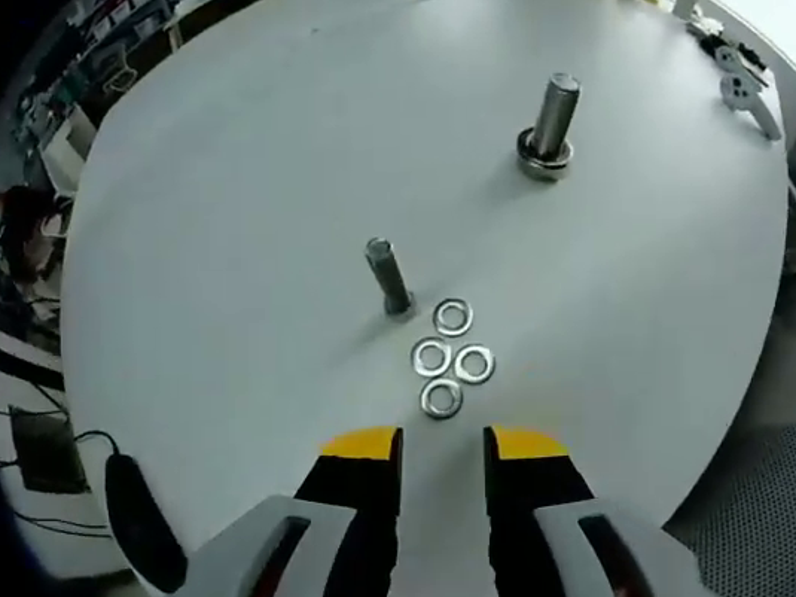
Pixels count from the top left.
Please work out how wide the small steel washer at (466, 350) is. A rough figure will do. About 2 centimeters
